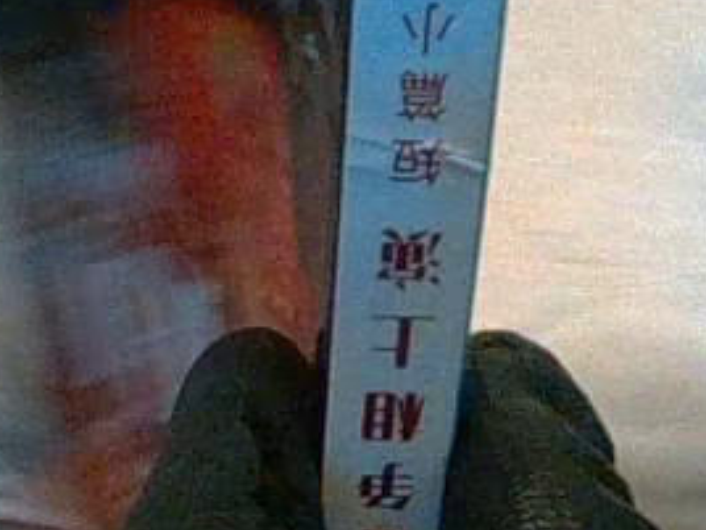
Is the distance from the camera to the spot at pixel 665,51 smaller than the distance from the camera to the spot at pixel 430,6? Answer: No.
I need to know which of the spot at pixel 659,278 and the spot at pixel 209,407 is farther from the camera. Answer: spot at pixel 659,278
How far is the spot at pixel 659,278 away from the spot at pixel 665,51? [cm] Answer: 15.9
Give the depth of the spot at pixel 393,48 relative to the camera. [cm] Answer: 6.7
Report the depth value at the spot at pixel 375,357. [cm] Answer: 7.2
